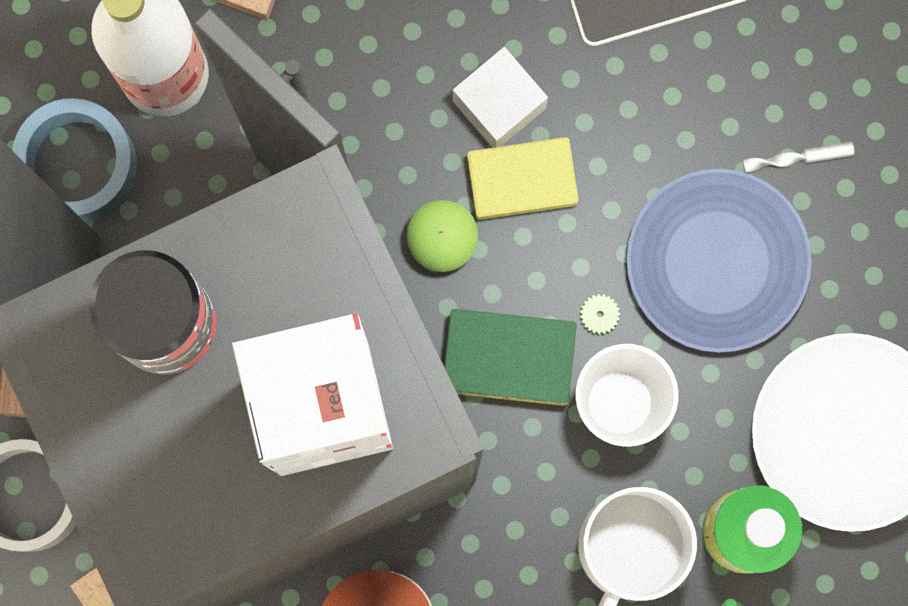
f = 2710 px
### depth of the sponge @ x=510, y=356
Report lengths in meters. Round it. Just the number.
2.3

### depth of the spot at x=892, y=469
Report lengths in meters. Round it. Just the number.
2.3

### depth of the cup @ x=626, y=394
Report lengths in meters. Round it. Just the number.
2.3

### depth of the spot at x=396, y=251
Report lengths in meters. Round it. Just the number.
2.3

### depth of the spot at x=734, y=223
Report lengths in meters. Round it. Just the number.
2.3

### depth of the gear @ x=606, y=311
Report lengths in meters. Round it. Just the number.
2.3

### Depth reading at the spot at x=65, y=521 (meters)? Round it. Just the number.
2.2

